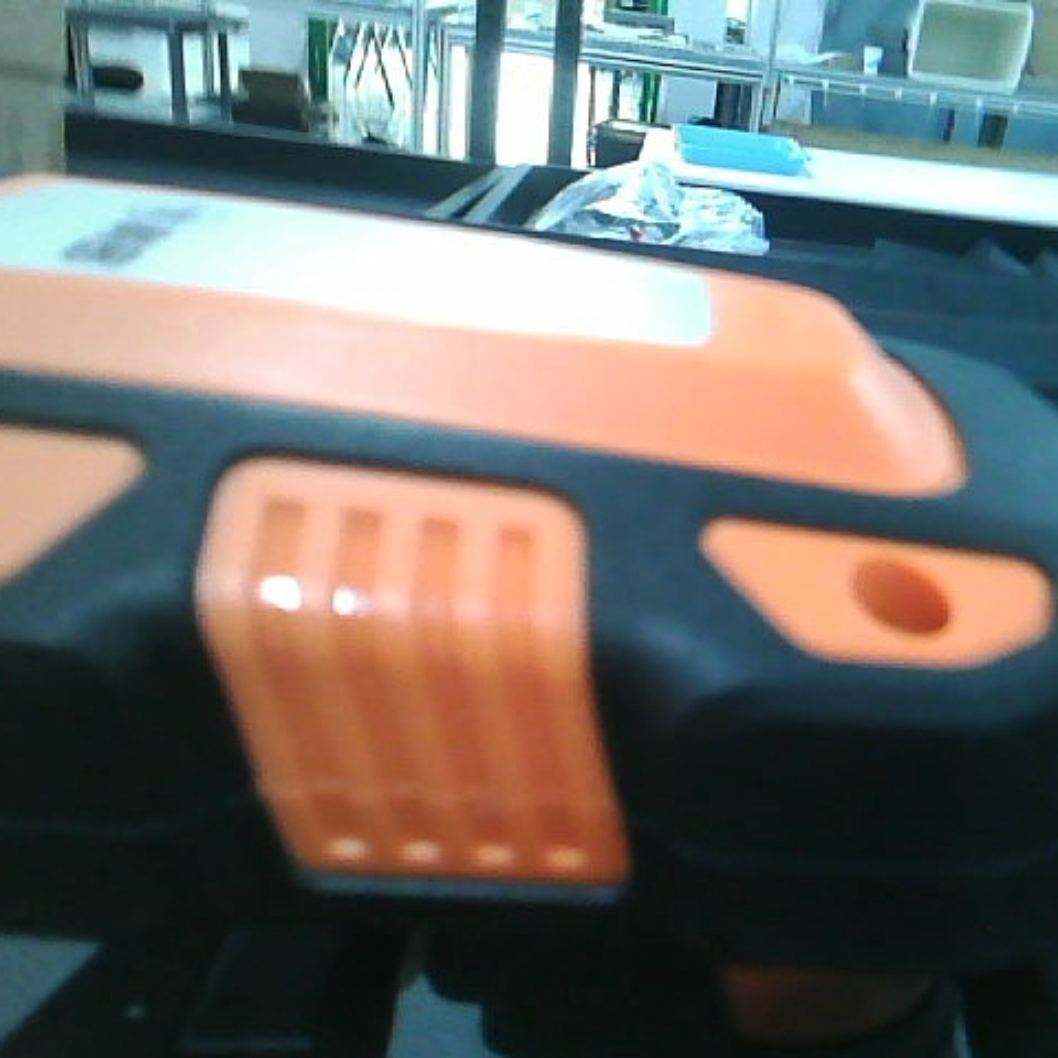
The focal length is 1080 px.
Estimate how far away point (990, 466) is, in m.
0.072
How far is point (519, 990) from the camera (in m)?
0.085
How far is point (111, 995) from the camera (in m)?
0.081
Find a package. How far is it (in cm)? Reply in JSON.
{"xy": [627, 203], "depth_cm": 140.4}
